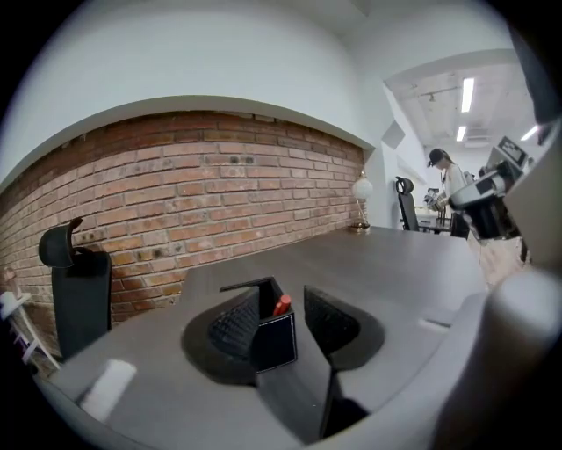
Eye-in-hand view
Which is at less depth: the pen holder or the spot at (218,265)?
The pen holder.
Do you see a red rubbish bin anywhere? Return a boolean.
False
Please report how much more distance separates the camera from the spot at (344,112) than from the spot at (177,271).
Approximately 9.0 inches.
